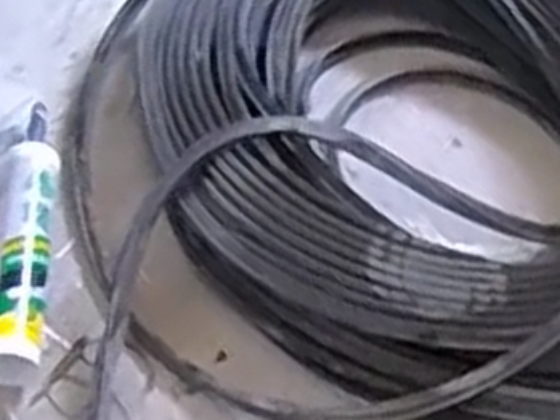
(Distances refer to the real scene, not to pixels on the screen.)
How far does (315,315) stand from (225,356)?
8.7 cm

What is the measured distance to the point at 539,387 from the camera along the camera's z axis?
0.954 meters

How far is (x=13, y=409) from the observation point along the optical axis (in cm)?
96.2

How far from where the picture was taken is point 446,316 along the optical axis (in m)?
0.958

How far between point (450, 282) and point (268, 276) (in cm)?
14.3

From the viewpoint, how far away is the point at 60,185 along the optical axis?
1064mm

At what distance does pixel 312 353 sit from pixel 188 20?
0.352 m

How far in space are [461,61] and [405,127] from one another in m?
0.091

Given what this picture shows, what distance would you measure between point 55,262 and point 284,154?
214 millimetres

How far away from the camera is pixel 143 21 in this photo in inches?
46.75

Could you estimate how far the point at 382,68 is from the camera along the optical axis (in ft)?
4.031

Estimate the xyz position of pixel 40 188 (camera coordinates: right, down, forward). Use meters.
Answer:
(-0.205, -0.019, 1.043)

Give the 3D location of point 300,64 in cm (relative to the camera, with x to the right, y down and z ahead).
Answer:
(2.0, -14.3, 120.8)

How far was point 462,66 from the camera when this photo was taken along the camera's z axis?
4.026ft

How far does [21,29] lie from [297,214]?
401 mm

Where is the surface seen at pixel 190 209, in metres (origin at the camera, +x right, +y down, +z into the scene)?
(-0.075, -0.001, 1.018)

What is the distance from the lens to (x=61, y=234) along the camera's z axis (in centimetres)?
104.0

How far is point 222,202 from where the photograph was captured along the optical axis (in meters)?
1.012
